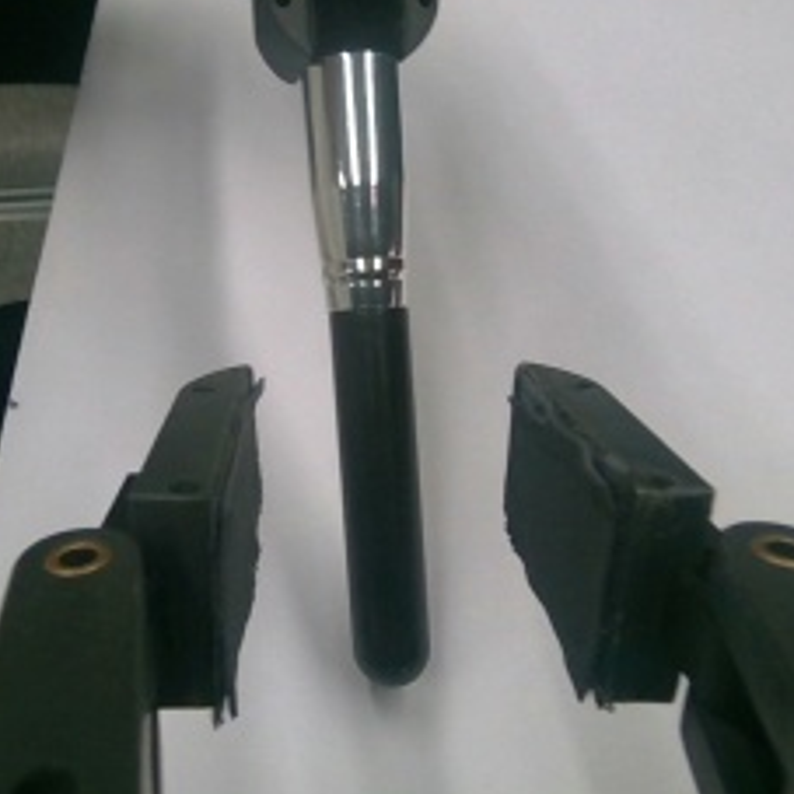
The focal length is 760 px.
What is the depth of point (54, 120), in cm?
159.7
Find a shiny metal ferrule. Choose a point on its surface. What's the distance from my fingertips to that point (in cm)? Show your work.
Where the fingertips would meet: at (377, 421), depth ≈ 11.2 cm
Shiny metal ferrule: at (351, 85), depth ≈ 14.9 cm
Ahead = object depth - fingertip depth = 14.9 - 11.2 = 3.7 cm
Right of the fingertips ≈ -0.2 cm
Down from the fingertips ≈ -6.4 cm
Total distance = √(ahead² + right² + down²) = √(3.7² + (-0.2)² + (-6.4)²) = 7.4 cm
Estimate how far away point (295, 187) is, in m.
0.291
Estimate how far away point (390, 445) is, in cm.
15.1
